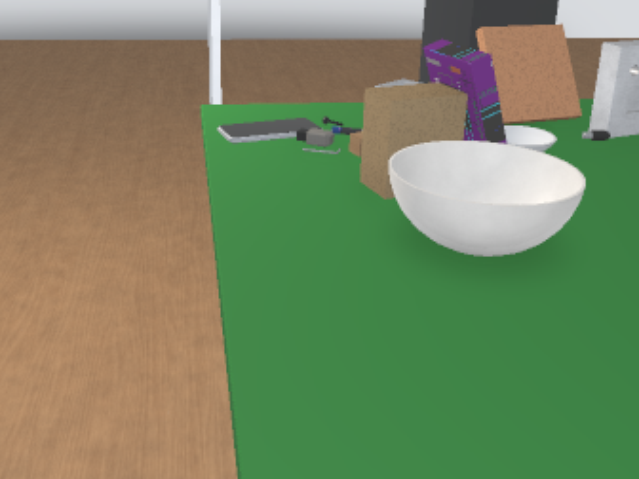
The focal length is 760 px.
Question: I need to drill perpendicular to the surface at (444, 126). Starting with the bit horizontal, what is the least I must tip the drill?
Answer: About 0°.

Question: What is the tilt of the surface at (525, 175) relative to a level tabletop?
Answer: About 67°.

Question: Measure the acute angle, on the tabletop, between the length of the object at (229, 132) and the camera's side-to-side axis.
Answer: About 24°.

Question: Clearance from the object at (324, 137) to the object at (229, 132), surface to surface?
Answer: About 0.01 meters.

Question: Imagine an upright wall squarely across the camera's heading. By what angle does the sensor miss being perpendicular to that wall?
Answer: About 65°.

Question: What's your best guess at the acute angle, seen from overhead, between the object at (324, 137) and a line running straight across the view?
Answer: About 22°.

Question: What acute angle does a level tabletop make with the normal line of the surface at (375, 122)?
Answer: About 0°.

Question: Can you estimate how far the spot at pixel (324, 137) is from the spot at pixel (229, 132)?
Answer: About 0.14 meters.

